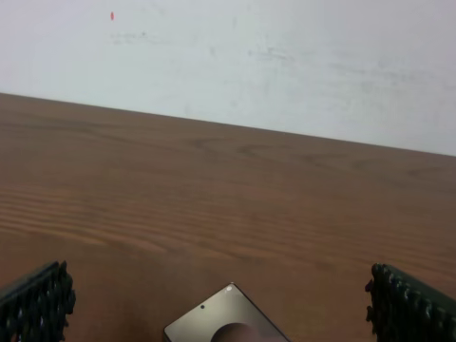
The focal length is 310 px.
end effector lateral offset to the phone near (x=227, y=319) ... right 0.1 centimeters
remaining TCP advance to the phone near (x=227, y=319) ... 10.5 centimeters
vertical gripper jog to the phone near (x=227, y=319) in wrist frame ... down 15.1 centimeters
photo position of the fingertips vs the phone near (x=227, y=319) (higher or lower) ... higher
